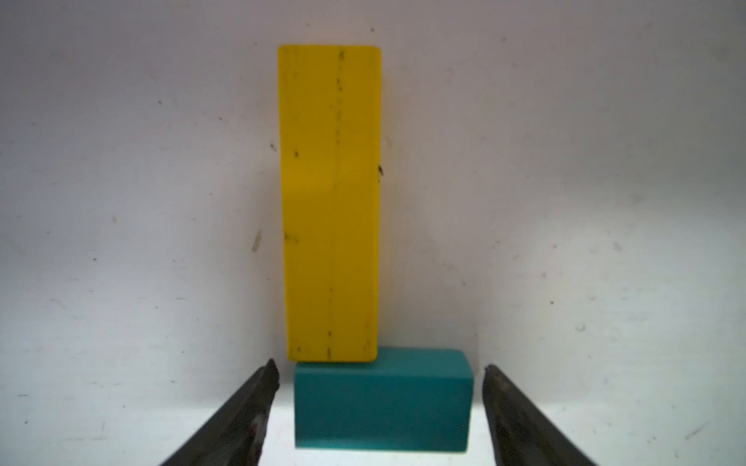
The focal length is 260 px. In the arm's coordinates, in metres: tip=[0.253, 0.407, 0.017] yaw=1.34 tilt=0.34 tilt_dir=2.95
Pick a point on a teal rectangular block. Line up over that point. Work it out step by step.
Teal rectangular block: pixel (381, 399)
Spot straight below the gripper: (373, 380)
Gap right in the image ≈ 0.003 m
Gap up in the image ≈ 0.000 m
Image right, in the arm's axes = (cos(yaw), sin(yaw)) = (cos(1.34), sin(1.34)) = (0.229, 0.973)
Image up, in the arm's axes = (-sin(yaw), cos(yaw)) = (-0.973, 0.229)
Move = gap right · image right + gap up · image up = 0.003 · (0.229, 0.973) + 0.000 · (-0.973, 0.229) = (0.001, 0.003) m
Target = tip + move = (0.253, 0.407) + (0.001, 0.003) = (0.254, 0.410) m
Length of the move = √(0.001² + 0.003²) = 0.003 m
Lined up before moving (within 0.02 m)? 0.003 < 0.02, so yes
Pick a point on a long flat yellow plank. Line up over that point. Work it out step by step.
Long flat yellow plank: pixel (331, 201)
Spot straight below the gripper: (373, 380)
Gap right in the image ≈ -0.013 m
Gap up in the image ≈ 0.061 m
Image right, in the arm's axes = (cos(yaw), sin(yaw)) = (cos(1.34), sin(1.34)) = (0.229, 0.973)
Image up, in the arm's axes = (-sin(yaw), cos(yaw)) = (-0.973, 0.229)
Move = gap right · image right + gap up · image up = -0.013 · (0.229, 0.973) + 0.061 · (-0.973, 0.229) = (-0.062, 0.001) m
Target = tip + move = (0.253, 0.407) + (-0.062, 0.001) = (0.191, 0.408) m
Length of the move = √((-0.062)² + 0.001²) = 0.062 m
Lined up before moving (within 0.02 m)? 0.062 ≥ 0.02, so no
